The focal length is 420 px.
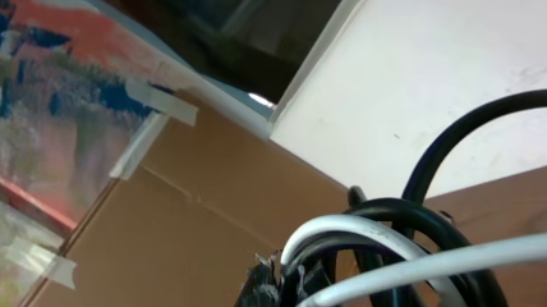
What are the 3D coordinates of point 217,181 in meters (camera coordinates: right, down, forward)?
(-0.135, 0.067, 1.015)

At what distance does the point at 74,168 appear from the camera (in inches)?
37.61

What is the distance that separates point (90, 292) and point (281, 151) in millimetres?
543

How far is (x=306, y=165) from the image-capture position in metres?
1.072

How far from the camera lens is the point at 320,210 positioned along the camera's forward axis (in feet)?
3.432

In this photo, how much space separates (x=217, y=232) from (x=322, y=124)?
357 mm

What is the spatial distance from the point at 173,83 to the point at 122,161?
23.6cm

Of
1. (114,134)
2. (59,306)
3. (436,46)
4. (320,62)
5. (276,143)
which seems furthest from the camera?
(276,143)

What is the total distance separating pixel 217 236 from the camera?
0.980m

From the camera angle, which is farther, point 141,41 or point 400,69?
point 141,41

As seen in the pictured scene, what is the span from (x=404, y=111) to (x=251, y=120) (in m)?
0.488

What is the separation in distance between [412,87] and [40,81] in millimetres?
855

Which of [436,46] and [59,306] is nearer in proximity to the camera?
[436,46]

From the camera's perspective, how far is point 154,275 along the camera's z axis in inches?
36.58

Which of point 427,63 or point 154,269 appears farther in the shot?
point 154,269

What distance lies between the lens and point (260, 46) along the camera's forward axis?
0.846 meters

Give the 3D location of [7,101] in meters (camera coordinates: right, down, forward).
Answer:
(-0.616, -0.120, 0.960)

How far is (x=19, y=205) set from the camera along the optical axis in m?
0.911

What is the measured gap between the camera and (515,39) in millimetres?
444

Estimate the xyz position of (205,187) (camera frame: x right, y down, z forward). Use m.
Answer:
(-0.164, 0.081, 1.003)

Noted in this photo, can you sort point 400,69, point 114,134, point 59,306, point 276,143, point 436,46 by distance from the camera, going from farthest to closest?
1. point 276,143
2. point 114,134
3. point 59,306
4. point 400,69
5. point 436,46

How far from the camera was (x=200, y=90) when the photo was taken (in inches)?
42.21

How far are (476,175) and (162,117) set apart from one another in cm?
71.4
